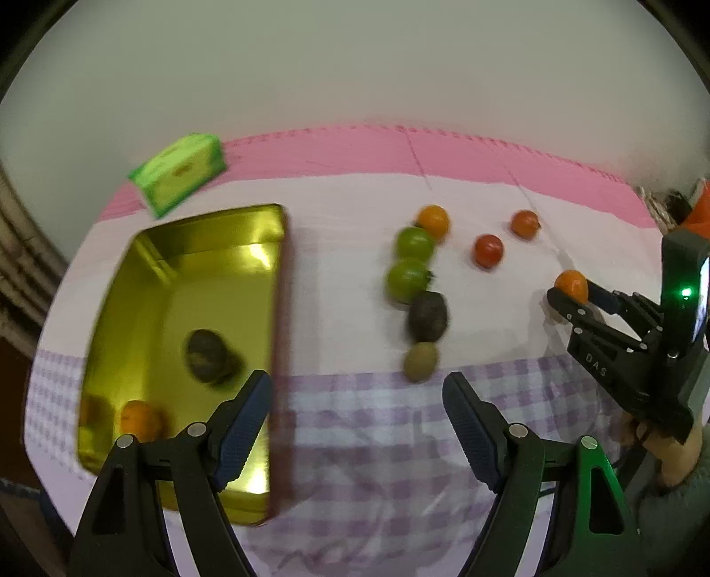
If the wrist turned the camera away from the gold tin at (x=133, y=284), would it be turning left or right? right
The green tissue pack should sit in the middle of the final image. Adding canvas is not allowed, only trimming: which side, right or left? right
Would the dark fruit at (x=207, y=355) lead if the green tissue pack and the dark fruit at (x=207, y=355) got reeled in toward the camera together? yes
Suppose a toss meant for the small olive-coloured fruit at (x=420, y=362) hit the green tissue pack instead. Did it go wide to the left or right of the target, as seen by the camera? left
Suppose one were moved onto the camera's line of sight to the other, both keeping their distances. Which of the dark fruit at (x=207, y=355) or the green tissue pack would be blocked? the green tissue pack
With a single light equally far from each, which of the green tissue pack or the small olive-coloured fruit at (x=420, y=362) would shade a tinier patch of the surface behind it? the small olive-coloured fruit
